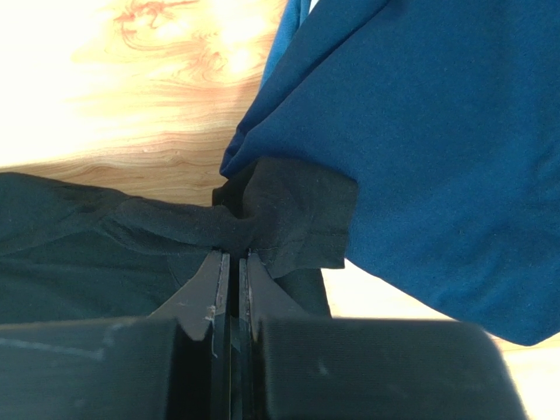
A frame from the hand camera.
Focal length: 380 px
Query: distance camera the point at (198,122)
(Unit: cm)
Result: The point at (198,122) sits about 27.3 cm away.
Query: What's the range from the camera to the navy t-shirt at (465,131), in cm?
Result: That's 21.2 cm.
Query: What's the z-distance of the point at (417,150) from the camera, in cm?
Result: Roughly 21.3 cm from the viewpoint.
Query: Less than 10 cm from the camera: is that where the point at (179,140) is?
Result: no
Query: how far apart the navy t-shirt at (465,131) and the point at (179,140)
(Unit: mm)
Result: Roughly 185 mm in a straight line.
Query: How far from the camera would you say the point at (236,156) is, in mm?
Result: It's roughly 211 mm from the lens.
